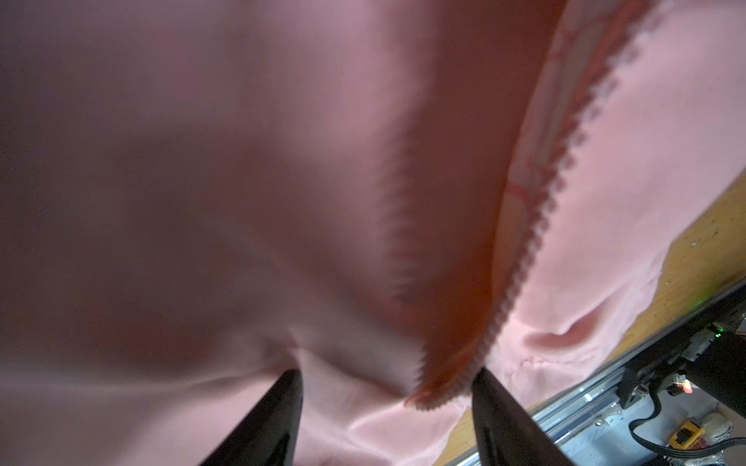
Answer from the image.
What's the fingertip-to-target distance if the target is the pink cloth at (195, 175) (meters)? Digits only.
0.085

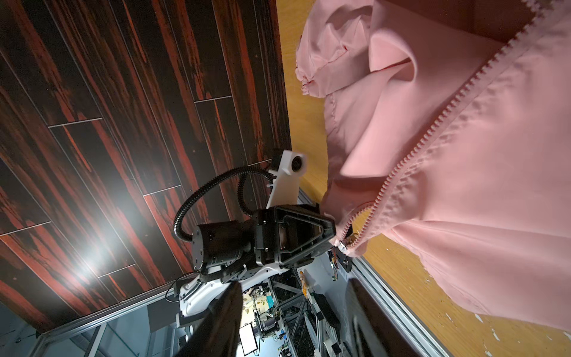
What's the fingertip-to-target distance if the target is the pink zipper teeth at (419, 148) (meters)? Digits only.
0.116

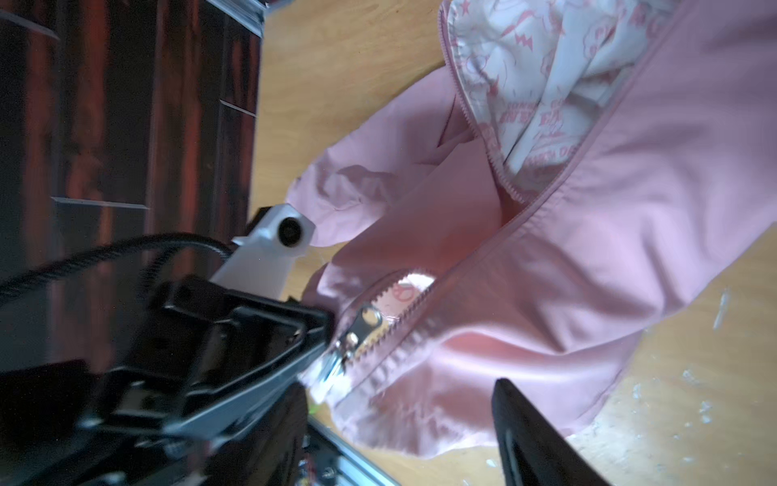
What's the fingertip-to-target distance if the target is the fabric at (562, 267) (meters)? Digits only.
0.170

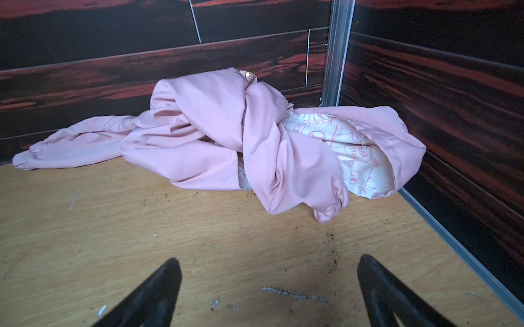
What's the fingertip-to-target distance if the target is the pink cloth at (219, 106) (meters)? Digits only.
0.214

